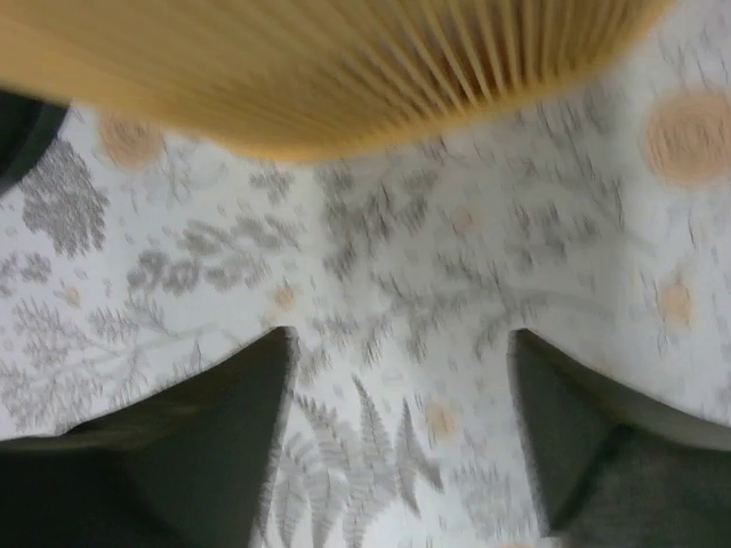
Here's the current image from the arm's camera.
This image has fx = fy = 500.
Distance of the spot at <134, 354> from the lens? I need it in cm. Answer: 28.3 centimeters
Tell me if the spot at <264, 159> is farther away than the spot at <55, 198>. Yes or no? Answer: no
I want to know how far the spot at <55, 112> is from the camera. I need it in cm. Answer: 26.8 centimeters
From this vantage point, how far off is the spot at <618, 476>? I need it in cm. Answer: 7.4 centimeters
By what amount is the spot at <288, 493> deeper than the spot at <545, 130>? I need it in cm. Answer: 6.6 centimeters
How far does the spot at <55, 198> sit from the spot at <288, 493>? I need it in cm. Answer: 20.6 centimeters
